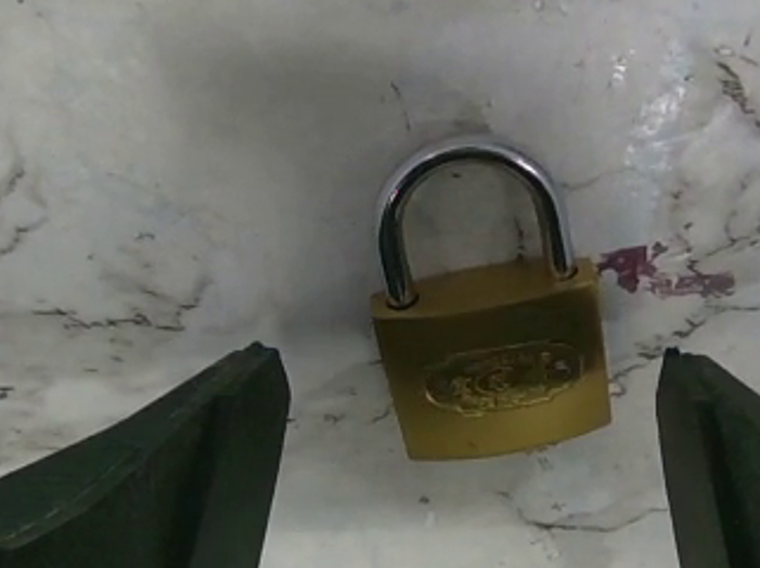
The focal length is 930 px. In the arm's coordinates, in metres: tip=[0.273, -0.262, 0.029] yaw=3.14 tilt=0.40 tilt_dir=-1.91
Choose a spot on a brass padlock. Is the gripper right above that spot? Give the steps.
Brass padlock: pixel (491, 351)
Spot straight below the gripper: (468, 364)
Gap right in the image ≈ 0.004 m
Gap up in the image ≈ 0.002 m
Image right, in the arm's axes = (cos(yaw), sin(yaw)) = (cos(3.14), sin(3.14)) = (-1.000, 0.002)
Image up, in the arm's axes = (-sin(yaw), cos(yaw)) = (-0.002, -1.000)
Move = gap right * image right + gap up * image up = 0.004 * (-1.000, 0.002) + 0.002 * (-0.002, -1.000) = (-0.004, -0.002) m
Goal = tip + move = (0.273, -0.262) + (-0.004, -0.002) = (0.269, -0.264) m
Length of the move = sqrt((-0.004)^2 + (-0.002)^2) = 0.004 m
Lined up (within 0.02 m)? 0.004 < 0.02, so yes
